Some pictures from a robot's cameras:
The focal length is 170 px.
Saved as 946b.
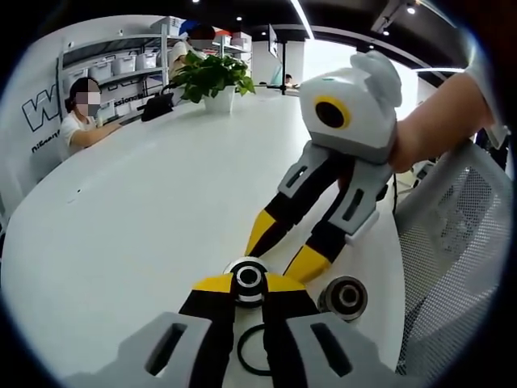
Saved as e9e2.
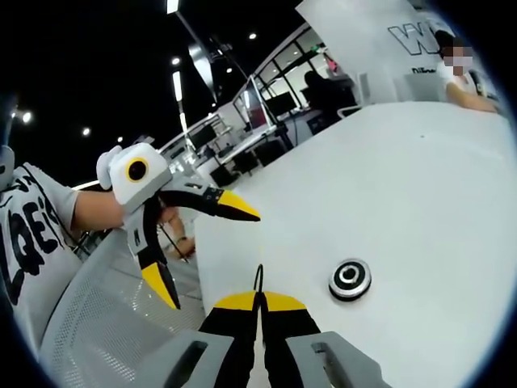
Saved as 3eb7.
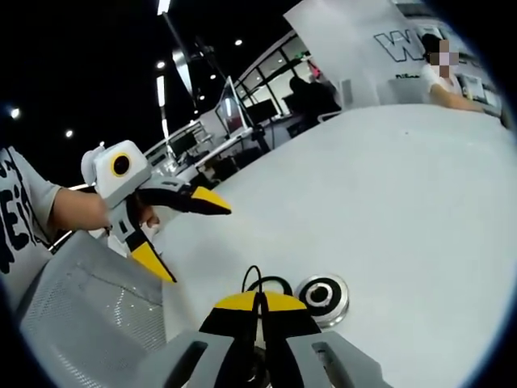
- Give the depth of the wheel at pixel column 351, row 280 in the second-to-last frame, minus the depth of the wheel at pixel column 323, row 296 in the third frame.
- 2.8 cm
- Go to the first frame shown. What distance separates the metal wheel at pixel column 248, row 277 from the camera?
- 12.5 cm
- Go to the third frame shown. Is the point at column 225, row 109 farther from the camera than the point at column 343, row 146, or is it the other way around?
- the point at column 225, row 109
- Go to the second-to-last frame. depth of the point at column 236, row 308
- 7.6 cm
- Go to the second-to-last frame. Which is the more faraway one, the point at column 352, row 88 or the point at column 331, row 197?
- the point at column 352, row 88
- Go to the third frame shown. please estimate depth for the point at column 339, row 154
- 34.0 cm
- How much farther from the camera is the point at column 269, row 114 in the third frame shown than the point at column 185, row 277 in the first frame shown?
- 216.4 cm
